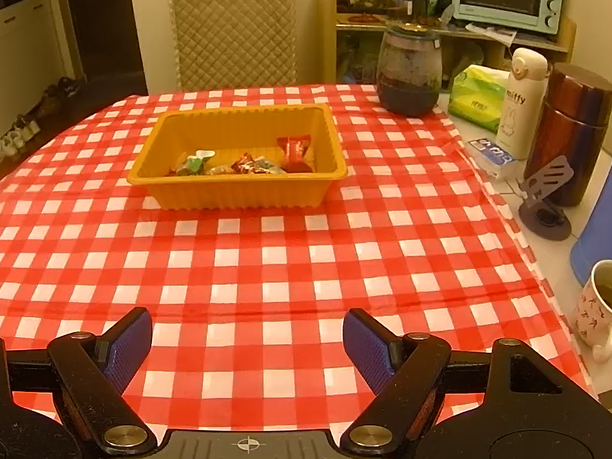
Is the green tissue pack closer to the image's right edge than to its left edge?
yes

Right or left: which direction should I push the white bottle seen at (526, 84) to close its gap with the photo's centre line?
left

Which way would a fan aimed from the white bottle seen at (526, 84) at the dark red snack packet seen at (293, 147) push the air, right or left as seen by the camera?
left

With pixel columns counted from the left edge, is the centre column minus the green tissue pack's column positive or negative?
negative

